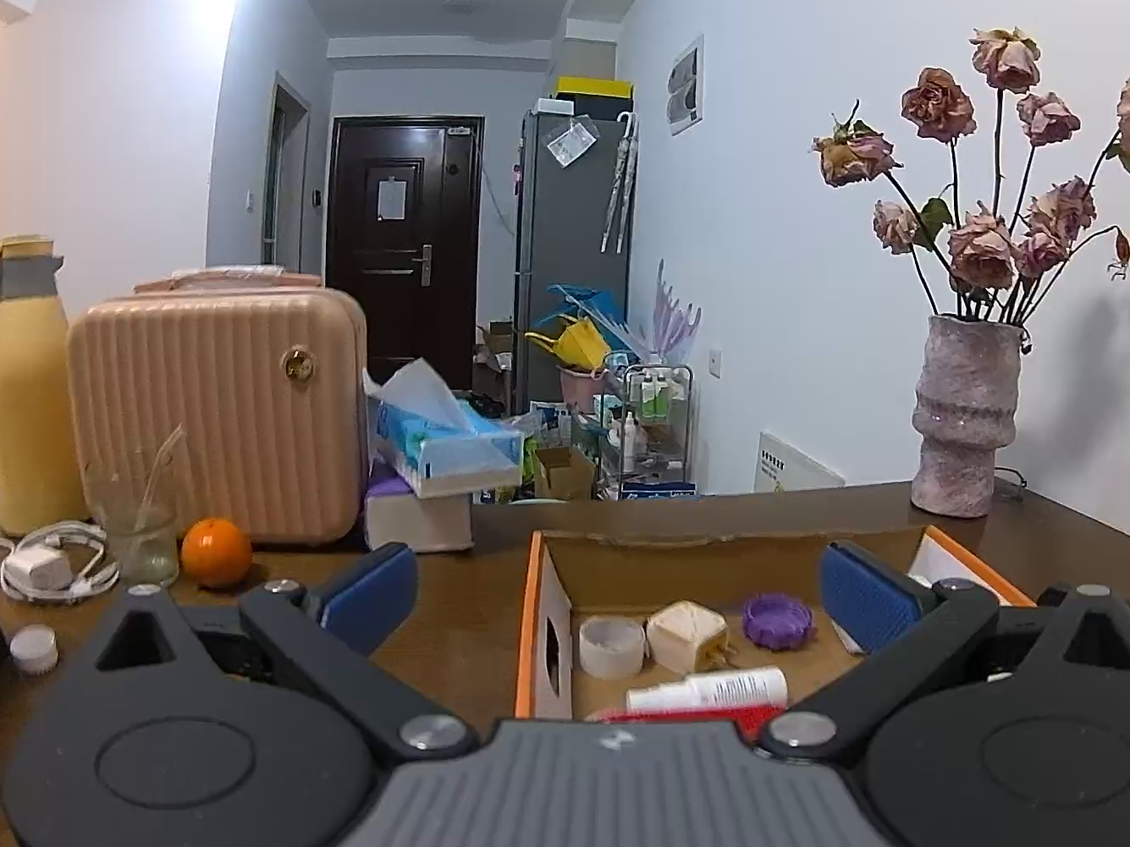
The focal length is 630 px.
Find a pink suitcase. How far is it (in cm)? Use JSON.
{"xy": [217, 420], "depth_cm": 47.4}
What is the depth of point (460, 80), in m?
4.328
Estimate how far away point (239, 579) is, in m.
0.444
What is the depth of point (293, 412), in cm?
49.6
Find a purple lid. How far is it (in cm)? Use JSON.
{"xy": [778, 618], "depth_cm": 43.7}
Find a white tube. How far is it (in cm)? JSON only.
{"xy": [708, 690], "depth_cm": 34.1}
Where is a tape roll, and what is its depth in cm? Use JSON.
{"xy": [611, 644], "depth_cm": 41.2}
